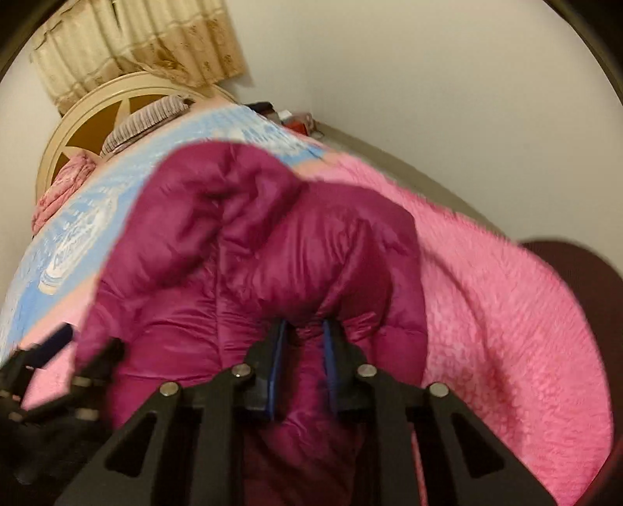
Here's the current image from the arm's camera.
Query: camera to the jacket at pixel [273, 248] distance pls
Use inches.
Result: about 3.8 inches
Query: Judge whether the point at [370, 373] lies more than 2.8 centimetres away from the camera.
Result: yes
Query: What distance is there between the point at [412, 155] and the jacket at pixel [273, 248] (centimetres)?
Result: about 125.3 centimetres
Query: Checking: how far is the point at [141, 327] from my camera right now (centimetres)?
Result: about 9.8 centimetres
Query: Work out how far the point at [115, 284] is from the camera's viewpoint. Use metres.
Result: about 0.107 metres
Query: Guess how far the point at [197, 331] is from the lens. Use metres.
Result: about 0.096 metres
